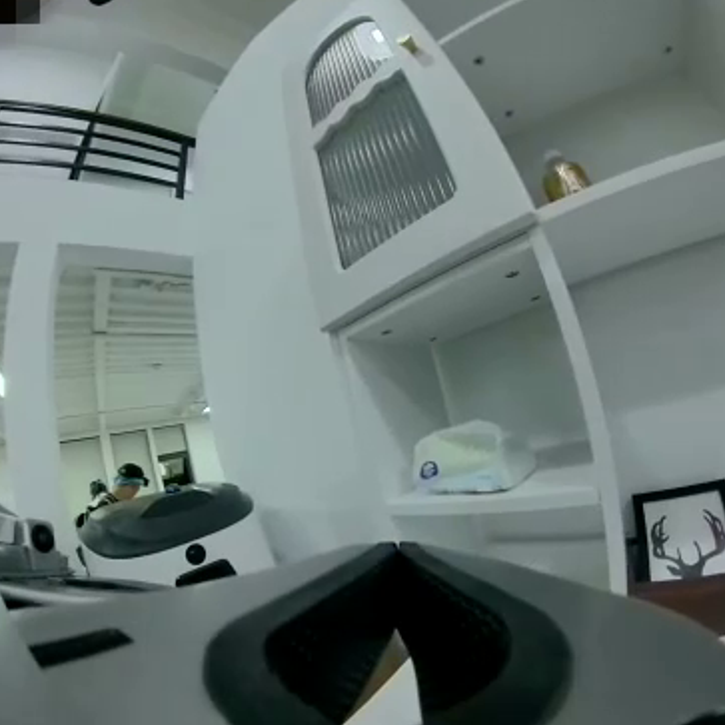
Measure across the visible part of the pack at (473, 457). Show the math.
Actual size: about 14.7 cm
Edges: (414, 457), (534, 457)
Apparent size = 534 - 414 = 120 px
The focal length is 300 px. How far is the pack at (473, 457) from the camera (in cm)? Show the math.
Depth = focal length * actual size / apparent size = 300 * 14.7 / 120 = 36.8 cm
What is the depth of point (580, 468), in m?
0.306
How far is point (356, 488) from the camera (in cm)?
78.3
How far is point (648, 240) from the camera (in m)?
0.293
